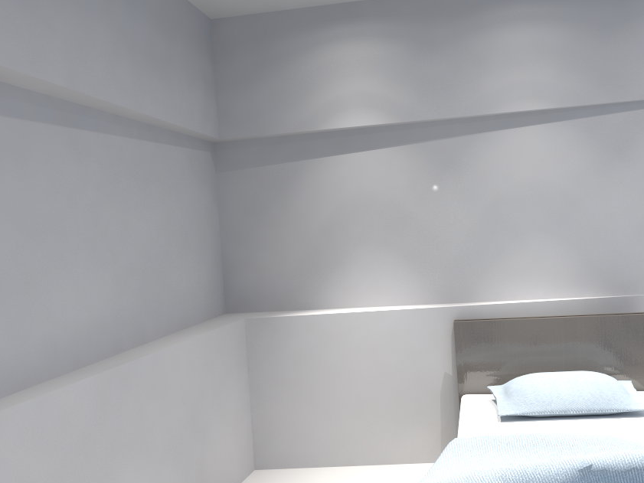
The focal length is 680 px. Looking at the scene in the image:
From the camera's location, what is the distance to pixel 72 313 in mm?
2775

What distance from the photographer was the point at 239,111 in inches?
165

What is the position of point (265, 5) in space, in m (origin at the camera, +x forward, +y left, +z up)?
(4.03, 0.34, 1.41)

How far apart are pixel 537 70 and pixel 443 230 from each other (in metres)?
1.07

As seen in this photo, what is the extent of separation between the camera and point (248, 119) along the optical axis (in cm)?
419

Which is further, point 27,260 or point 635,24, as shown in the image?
point 635,24

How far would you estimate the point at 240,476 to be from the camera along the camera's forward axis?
3.87m

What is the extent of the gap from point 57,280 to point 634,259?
302 centimetres

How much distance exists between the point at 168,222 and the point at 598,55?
8.45ft

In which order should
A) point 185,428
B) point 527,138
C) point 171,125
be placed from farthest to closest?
1. point 527,138
2. point 171,125
3. point 185,428

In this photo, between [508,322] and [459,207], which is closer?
[508,322]

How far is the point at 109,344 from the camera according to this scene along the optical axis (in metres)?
3.03

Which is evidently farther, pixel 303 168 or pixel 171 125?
pixel 303 168

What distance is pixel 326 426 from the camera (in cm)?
402

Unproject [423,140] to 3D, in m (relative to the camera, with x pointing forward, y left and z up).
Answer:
(4.06, -0.61, 0.61)

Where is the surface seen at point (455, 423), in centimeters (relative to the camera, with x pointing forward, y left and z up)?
(393, -77, -105)

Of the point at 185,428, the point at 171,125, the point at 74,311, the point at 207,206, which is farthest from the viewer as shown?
the point at 207,206

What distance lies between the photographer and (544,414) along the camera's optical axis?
319cm

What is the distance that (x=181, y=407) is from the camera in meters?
3.28

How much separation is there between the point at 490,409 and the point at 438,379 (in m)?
0.53

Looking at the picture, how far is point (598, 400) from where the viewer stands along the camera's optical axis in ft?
10.4

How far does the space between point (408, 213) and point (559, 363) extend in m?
1.21

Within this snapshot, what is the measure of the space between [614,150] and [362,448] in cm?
225
